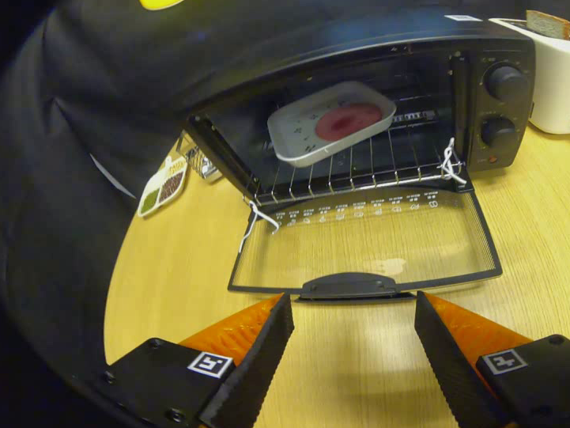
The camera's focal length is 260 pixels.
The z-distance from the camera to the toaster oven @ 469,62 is 0.12 m.
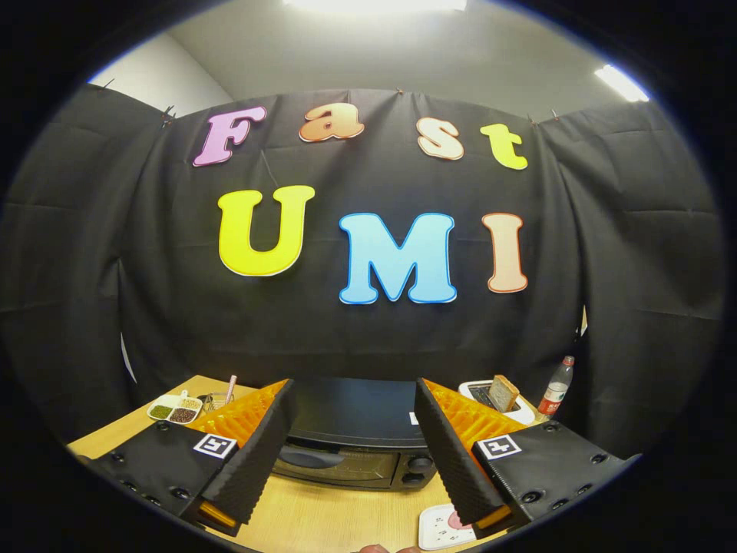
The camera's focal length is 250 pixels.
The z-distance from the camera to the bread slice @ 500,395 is 0.40 m.
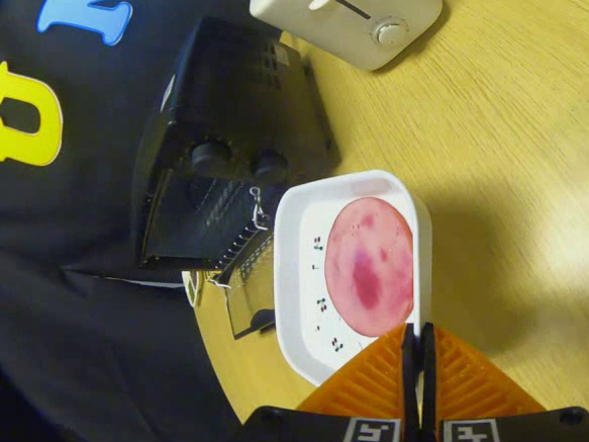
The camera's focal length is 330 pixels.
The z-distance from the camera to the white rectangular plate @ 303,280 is 0.24 m.
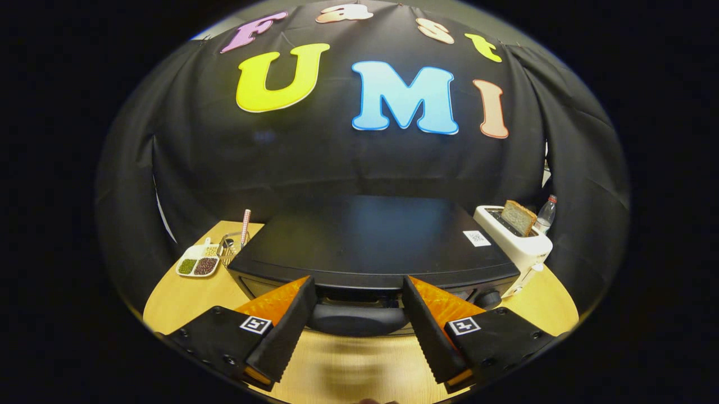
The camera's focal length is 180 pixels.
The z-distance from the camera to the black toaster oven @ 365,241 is 0.21 m.
